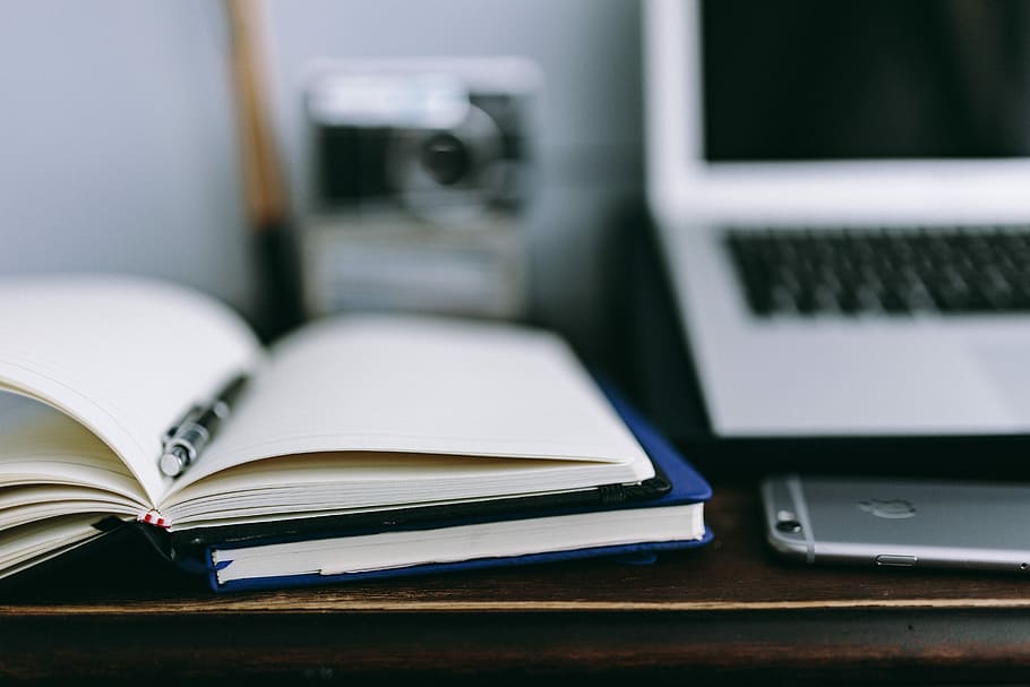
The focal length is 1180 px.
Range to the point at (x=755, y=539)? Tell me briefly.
Looks like 14.4 inches.
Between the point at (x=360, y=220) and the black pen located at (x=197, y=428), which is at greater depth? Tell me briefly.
The farther one is the point at (x=360, y=220).
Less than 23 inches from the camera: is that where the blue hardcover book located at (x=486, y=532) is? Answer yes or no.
yes
